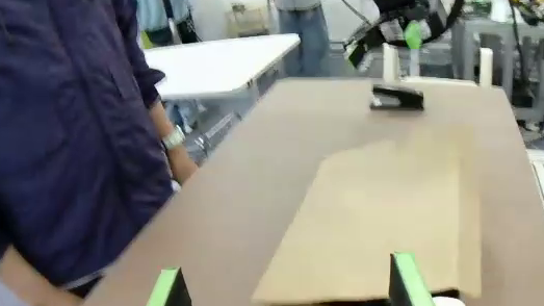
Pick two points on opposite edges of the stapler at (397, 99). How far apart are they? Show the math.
Physical span ≈ 5.5 cm
Endpoints: (397, 84), (397, 109)
Apparent span = 109 - 84 = 25 px
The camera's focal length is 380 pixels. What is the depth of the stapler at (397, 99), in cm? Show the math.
Distance = focal length * physical span / apparent span = 380 * 5.5 / 25 = 83.6 cm
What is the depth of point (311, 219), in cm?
40.3
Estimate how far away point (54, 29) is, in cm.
42.6
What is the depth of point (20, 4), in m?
0.364
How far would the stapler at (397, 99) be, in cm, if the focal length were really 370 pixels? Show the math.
Distance = focal length * physical span / apparent span = 370 * 5.5 / 25 = 81.4 cm
